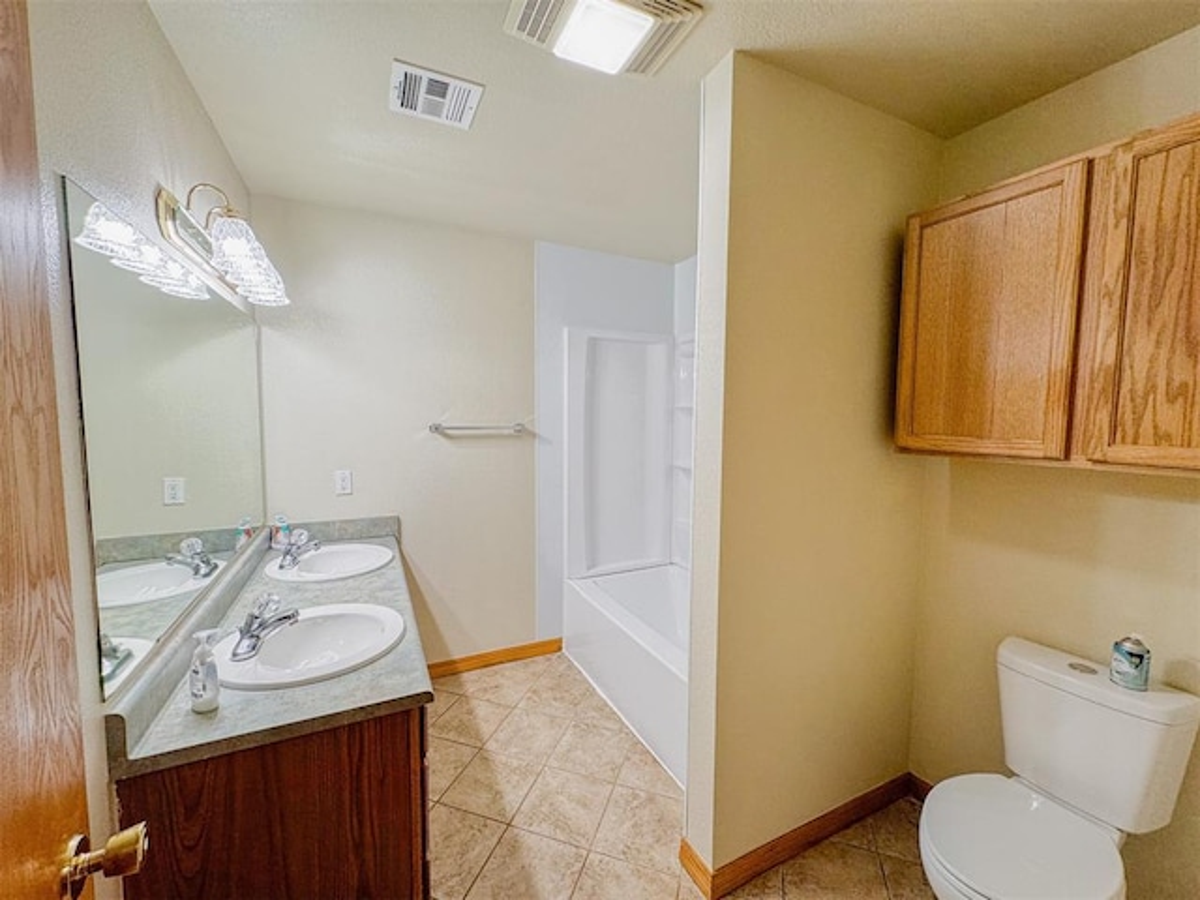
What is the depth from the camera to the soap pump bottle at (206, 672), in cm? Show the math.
Edge pixels: (202, 630), (205, 714)
True size across the line of sight ~ 18.4 cm
Size in the image = sqrt((205 - 202)**2 + (714 - 630)**2) = 84 px
Focal length ~ 500 px
Depth = focal length * true size / size in the image = 500 * 18.4 / 84 = 109.5 cm
